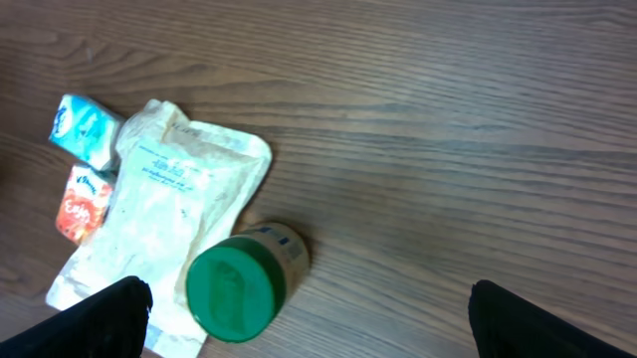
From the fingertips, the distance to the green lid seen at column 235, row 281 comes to 0.128 m.
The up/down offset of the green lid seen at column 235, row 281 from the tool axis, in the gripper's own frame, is 0.076 m down.
